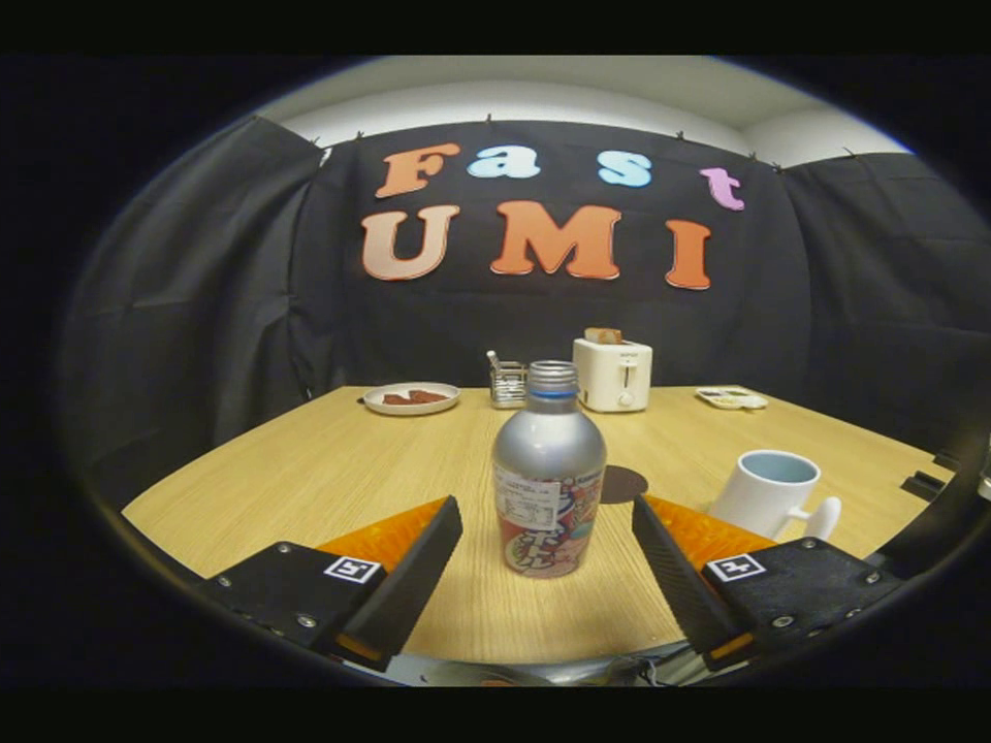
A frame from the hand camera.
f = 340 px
### If the bottle at (550, 452) is going to bump into the cup by moving sideways, it has to move which way in the picture, left or right?
right

### Viewing this photo the right way up, on which side of the cup does the bottle at (550, 452) appear: right or left?
left

### Would it be incorrect to say the bottle at (550, 452) sits farther from the lens than the toaster?
yes

### Were the two exactly the same model, which would appear tinier in this gripper's view, the bottle at (550, 452) or the toaster?
the toaster

